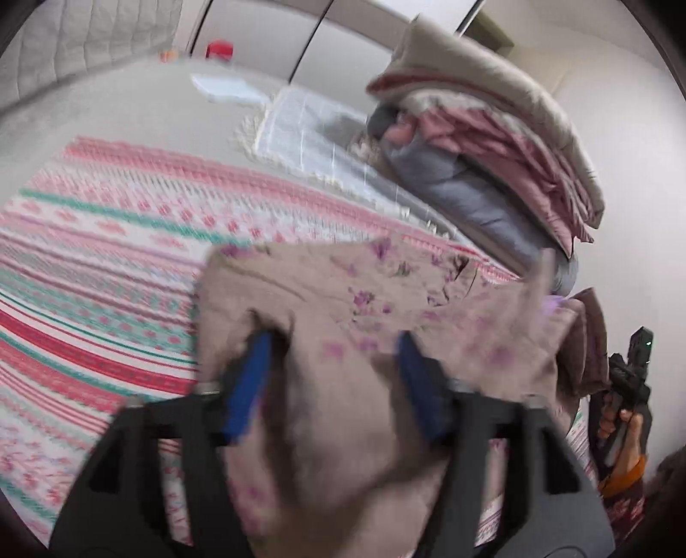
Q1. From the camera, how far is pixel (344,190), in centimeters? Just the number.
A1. 43.9

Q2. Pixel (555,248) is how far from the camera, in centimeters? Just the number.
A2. 61.7

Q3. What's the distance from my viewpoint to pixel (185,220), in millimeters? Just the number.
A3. 244

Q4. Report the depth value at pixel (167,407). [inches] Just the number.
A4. 2.4

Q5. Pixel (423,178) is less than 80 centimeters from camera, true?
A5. Yes.

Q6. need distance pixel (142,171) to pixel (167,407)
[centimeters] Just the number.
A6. 31.8

